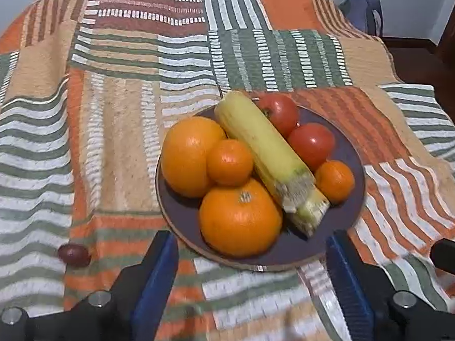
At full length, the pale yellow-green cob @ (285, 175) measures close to 112 millimetres.
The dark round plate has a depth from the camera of 247 millimetres.
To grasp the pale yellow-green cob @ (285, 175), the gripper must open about 28 millimetres.
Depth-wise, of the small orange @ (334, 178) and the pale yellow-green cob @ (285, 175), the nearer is the pale yellow-green cob.
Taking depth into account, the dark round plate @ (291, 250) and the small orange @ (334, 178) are 71 millimetres apart.
